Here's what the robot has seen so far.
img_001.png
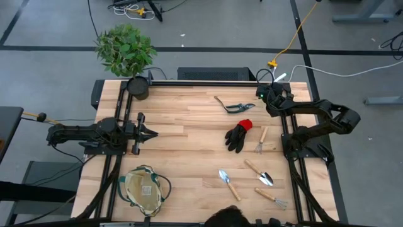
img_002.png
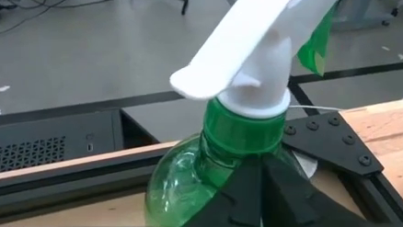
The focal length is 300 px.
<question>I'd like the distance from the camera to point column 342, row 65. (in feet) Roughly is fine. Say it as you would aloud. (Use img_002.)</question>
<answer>Six feet.</answer>
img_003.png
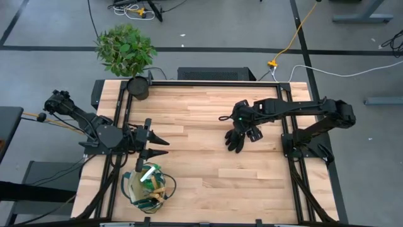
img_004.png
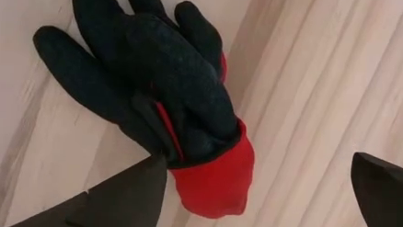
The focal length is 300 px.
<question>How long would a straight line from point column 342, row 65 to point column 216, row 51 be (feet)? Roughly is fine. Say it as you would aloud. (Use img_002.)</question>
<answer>Seven feet.</answer>
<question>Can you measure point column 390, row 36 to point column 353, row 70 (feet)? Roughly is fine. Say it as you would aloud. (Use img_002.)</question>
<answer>Two feet.</answer>
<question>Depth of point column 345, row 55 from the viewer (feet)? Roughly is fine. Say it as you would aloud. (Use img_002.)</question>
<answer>Six feet.</answer>
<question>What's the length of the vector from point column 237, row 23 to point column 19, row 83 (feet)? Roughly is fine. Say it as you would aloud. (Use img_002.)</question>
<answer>Six feet.</answer>
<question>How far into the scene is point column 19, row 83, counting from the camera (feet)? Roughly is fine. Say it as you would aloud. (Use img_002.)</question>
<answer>Five feet.</answer>
